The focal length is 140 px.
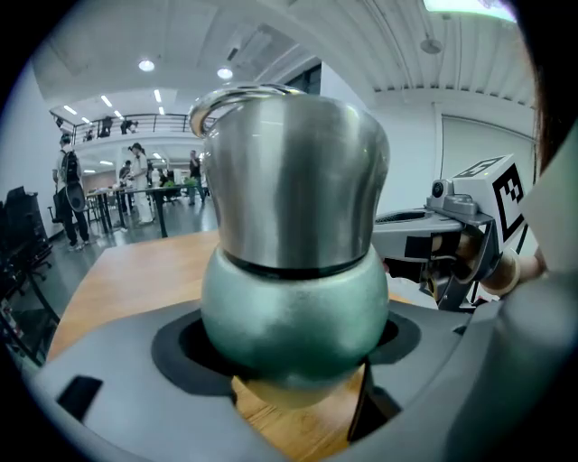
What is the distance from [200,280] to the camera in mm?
377

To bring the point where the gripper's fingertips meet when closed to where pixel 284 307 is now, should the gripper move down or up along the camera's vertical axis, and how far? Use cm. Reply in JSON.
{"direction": "up", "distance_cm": 1.9}

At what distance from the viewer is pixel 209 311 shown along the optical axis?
6.5cm

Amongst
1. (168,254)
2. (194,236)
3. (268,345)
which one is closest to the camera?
(268,345)

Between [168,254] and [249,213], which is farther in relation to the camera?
[168,254]

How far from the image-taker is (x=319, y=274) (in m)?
0.064

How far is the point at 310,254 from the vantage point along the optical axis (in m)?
0.063

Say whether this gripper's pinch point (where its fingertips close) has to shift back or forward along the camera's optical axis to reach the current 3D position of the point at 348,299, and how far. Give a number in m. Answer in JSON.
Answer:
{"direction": "back", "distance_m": 0.052}

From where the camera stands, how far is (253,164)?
0.171ft

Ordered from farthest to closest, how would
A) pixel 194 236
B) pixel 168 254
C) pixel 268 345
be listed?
pixel 194 236, pixel 168 254, pixel 268 345

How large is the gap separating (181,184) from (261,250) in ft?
5.160

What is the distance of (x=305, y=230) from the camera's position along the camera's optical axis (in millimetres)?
60

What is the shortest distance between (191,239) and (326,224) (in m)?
0.794

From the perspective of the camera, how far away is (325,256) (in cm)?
6.4

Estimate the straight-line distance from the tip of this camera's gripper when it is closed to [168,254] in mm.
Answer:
655

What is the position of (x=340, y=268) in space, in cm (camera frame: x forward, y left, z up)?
(6.6, -2.6, -2.0)

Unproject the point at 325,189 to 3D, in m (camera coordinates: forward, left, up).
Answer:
(0.055, -0.015, 0.017)

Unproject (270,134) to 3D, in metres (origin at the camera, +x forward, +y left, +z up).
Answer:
(0.047, 0.008, 0.037)

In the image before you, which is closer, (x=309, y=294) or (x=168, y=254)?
(x=309, y=294)

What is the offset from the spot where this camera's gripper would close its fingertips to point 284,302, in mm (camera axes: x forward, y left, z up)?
(-54, 11, 21)

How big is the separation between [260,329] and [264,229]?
4.6cm

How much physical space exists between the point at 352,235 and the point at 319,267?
0.024 m

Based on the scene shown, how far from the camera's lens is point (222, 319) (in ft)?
0.191

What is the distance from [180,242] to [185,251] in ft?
0.405

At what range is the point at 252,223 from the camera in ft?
0.203

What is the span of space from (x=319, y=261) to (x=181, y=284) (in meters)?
0.476

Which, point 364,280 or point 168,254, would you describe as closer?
point 364,280
